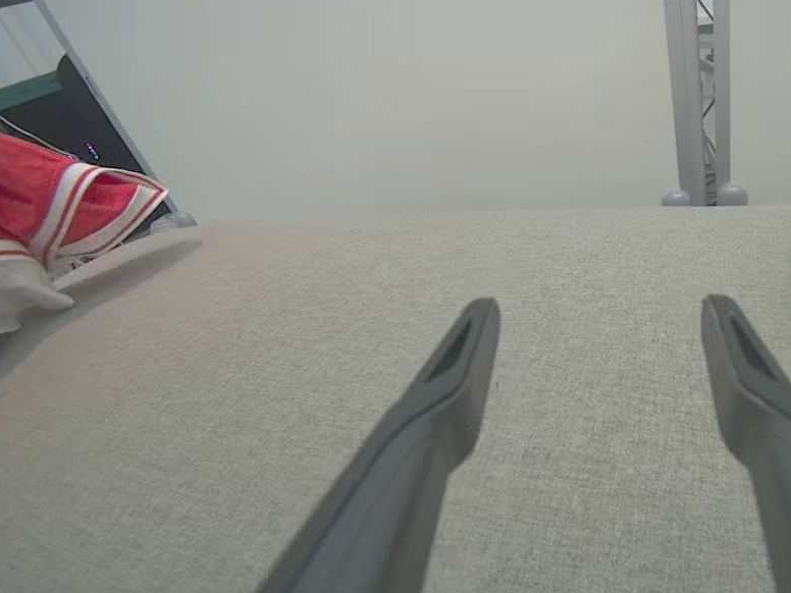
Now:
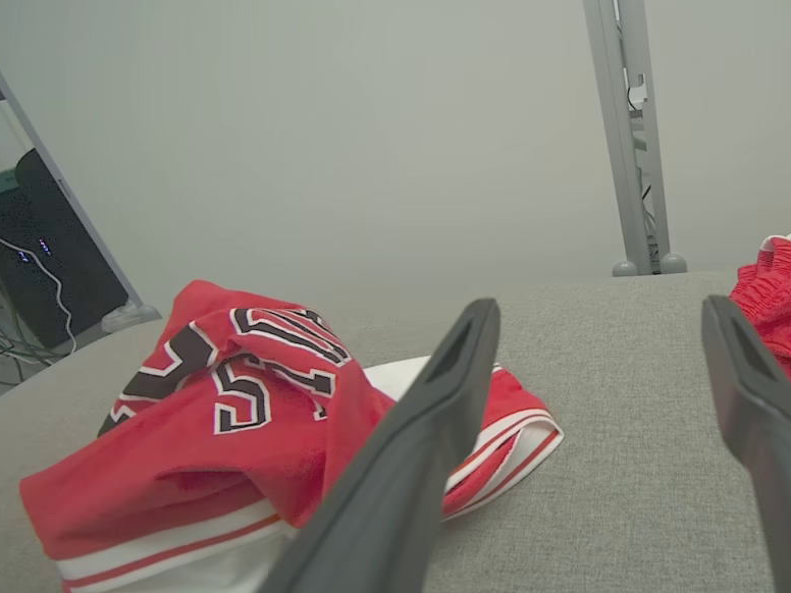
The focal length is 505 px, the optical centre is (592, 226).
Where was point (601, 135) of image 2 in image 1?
[659, 41]
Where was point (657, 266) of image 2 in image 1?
[714, 198]
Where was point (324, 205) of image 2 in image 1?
[354, 114]
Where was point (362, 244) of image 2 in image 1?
[394, 158]
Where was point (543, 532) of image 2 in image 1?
[571, 534]
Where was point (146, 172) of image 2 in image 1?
[174, 74]
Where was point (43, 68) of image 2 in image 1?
out of view
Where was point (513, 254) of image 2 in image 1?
[553, 176]
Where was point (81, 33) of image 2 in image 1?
out of view
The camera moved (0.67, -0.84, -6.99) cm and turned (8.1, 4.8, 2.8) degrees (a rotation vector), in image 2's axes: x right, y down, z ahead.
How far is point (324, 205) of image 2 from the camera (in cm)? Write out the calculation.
Match in image 1: (354, 114)
Lens distortion: small
With the camera's turn undone = (354, 114) rotated by (-8.1, -4.8, -2.8) degrees = (302, 197)
Shift in x = 302 - 324 = -22 px
Pixels from centre = 302 - 592 = -290 px
Depth = (focal length * move right - pixels from centre * move ahead) / shift = (505 * 0.67 - (-290) * (-6.99)) / (-22) = (338.35 - 2027.1) / (-22) = -1688.75 / (-22) = 76.8 cm
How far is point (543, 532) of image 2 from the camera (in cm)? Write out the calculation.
Match in image 1: (571, 534)
Lens distortion: small
With the camera's turn undone = (571, 534) rotated by (-8.1, -4.8, -2.8) degrees = (543, 646)
Shift in y = 646 - 532 = 114 px
Pixels from centre = 646 - 226 = 420 px
Depth = (focal length * move down - pixels from centre * move ahead) / shift = (505 * (-0.84) - 420 * (-6.99)) / 114 = (-424.2 - (-2935.8)) / 114 = 2511.6 / 114 = 22.0 cm
